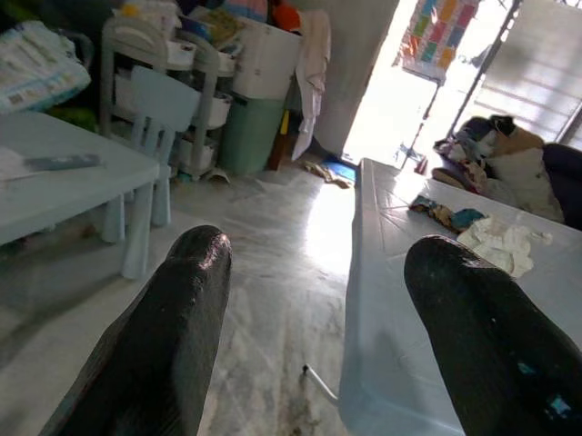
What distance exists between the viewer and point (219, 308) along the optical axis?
92 mm

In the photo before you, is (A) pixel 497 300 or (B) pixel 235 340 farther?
(B) pixel 235 340

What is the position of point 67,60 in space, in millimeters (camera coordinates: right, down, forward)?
(-783, -541, 1289)

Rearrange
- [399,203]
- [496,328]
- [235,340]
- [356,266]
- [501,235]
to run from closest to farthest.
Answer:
[496,328]
[356,266]
[501,235]
[399,203]
[235,340]

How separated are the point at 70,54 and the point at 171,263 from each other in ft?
5.083

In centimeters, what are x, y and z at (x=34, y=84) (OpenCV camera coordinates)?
(-84.6, -43.1, 121.4)

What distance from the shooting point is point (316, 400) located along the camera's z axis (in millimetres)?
1056

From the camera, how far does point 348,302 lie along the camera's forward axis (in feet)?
1.215

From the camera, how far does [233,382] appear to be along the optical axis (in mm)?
1033

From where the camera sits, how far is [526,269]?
0.516 meters

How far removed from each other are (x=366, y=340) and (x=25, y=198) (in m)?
0.817

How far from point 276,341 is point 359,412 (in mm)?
983

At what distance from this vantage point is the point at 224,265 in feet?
0.300

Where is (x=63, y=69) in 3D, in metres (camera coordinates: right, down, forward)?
(-0.793, -0.505, 1.280)

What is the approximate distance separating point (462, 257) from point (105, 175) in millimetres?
1009

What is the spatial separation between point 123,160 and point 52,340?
51.3cm

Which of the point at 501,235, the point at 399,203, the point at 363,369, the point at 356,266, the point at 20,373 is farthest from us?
the point at 20,373

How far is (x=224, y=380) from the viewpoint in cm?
103.1

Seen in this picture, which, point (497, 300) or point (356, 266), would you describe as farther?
point (356, 266)

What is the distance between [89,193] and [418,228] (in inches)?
29.02

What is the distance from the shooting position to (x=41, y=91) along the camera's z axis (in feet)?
4.037

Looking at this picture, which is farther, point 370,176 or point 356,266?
point 370,176

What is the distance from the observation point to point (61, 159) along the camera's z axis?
36.39 inches
